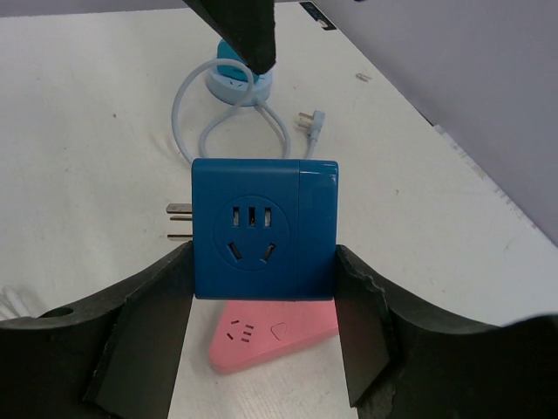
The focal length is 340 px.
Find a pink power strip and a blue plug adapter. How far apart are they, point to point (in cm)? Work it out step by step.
Pink power strip: at (256, 332), depth ~ 31.0 cm
Blue plug adapter: at (264, 227), depth ~ 13.4 cm
Difference in the image plane ~ 10.3 cm
Depth difference = 31.0 - 13.4 = 17.6 cm
Straight-line distance = sqrt(difference in the image plane**2 + depth difference**2) = sqrt(10.3**2 + 17.6**2) = 20.4 cm
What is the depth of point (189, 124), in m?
0.481
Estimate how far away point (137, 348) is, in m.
0.087
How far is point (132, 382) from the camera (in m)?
0.084
